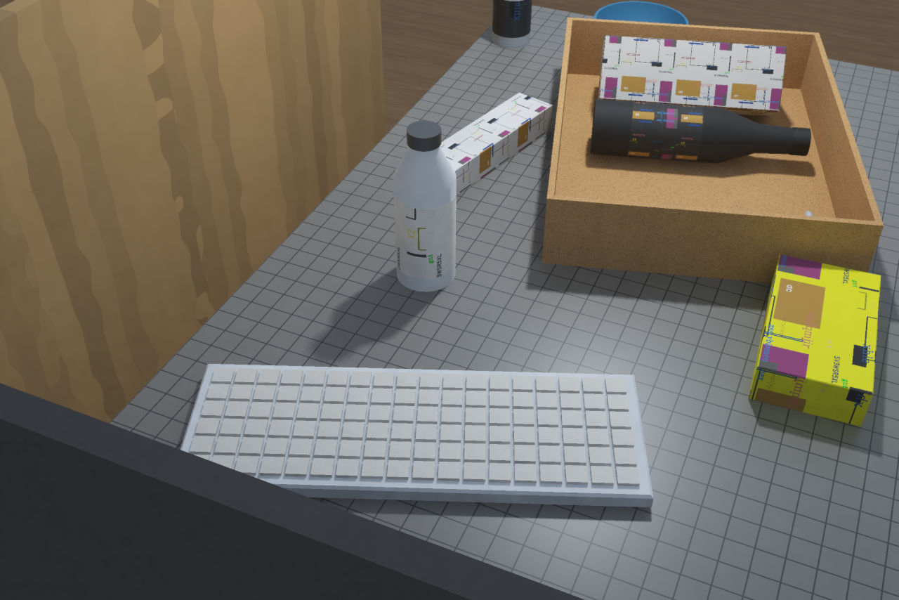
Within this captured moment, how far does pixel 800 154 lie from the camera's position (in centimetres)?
107.5

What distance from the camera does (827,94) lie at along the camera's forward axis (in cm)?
110.2

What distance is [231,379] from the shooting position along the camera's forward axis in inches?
32.16

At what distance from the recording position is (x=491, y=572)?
439 mm

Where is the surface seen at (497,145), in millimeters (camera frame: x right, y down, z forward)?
(52, -168, 1077)

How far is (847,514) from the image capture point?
0.734m

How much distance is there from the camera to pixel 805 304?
86.0 cm

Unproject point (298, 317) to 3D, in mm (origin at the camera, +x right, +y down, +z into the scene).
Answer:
(-137, 16, 903)

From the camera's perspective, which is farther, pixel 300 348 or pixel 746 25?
pixel 746 25

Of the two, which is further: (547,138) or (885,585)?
(547,138)

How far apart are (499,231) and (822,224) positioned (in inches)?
12.06

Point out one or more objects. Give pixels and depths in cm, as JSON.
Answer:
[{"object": "bottle", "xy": [425, 211], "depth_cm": 87.3}, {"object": "box", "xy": [819, 341], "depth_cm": 82.4}]

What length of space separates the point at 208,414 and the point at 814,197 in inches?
26.11

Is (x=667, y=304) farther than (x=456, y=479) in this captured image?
Yes

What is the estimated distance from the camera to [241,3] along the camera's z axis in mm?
1205

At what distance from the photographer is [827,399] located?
79.6cm

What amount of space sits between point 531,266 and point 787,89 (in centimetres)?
49.1

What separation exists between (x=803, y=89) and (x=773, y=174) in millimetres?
199
